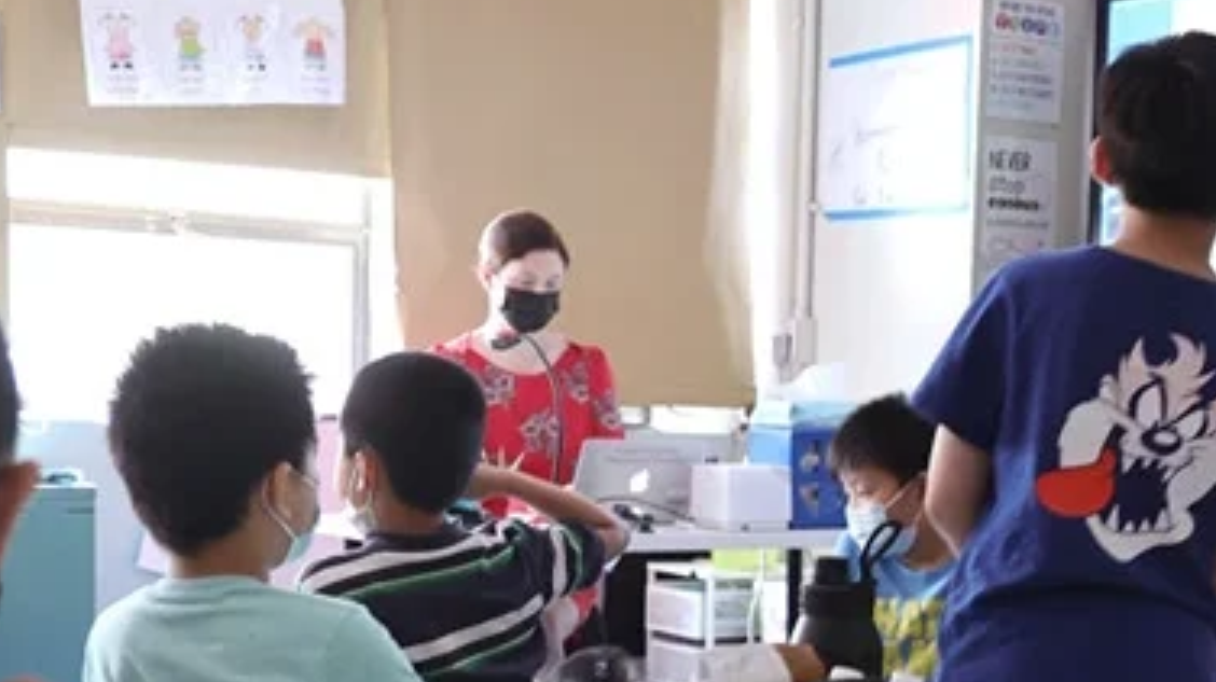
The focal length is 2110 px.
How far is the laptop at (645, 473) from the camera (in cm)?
448.8
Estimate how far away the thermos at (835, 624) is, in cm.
227.7
